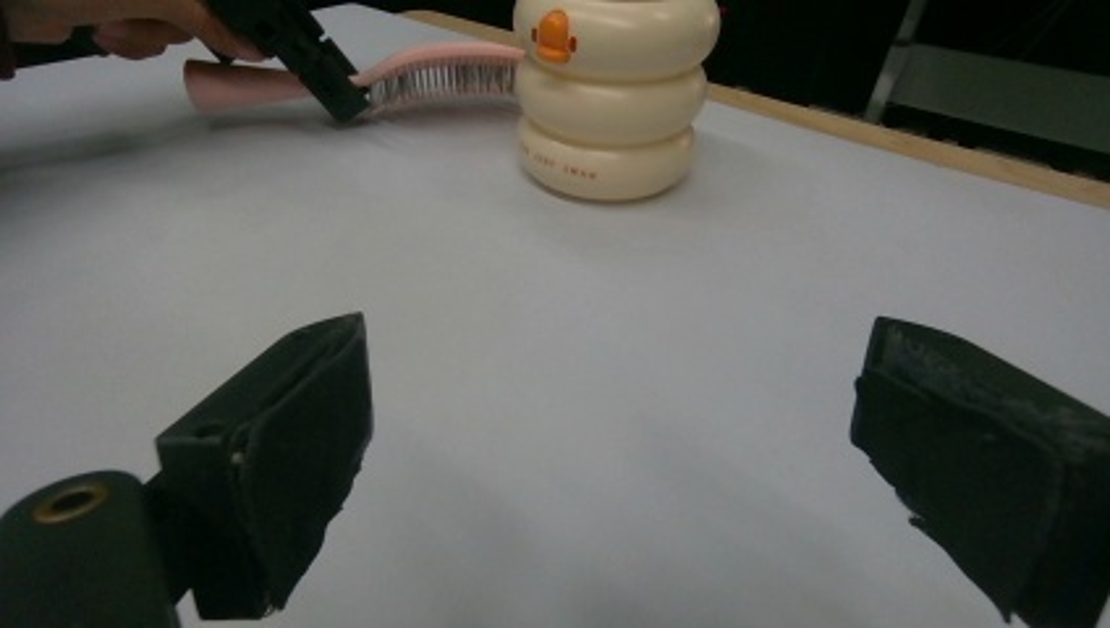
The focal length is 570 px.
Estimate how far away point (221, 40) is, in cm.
31.1
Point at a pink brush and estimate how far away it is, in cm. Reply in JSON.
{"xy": [467, 69], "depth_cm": 36.8}
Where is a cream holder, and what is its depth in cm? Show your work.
Location: (611, 77)
Edge pixels: (519, 100), (702, 100)
Span in the image = 702 - 519 = 183 px
Real span ~ 9.2 cm
Distance from the camera = focal length * real span / span in the image = 570 * 9.2 / 183 = 28.7 cm
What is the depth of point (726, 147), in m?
0.368
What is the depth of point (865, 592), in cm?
15.5
